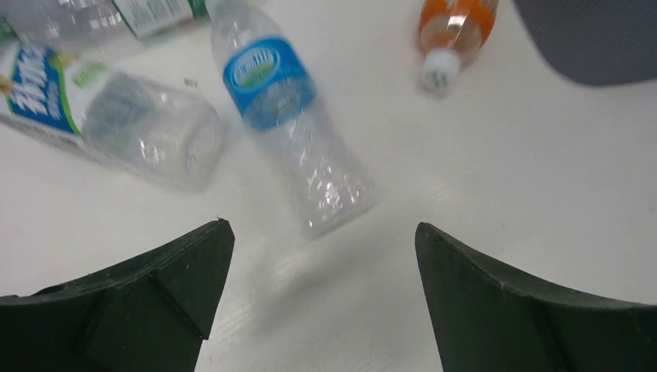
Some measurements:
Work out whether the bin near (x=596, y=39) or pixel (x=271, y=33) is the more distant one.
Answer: bin near (x=596, y=39)
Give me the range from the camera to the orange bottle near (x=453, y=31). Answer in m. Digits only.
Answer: 0.281
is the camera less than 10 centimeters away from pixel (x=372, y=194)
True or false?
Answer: false
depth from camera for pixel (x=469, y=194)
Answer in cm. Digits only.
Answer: 29.3
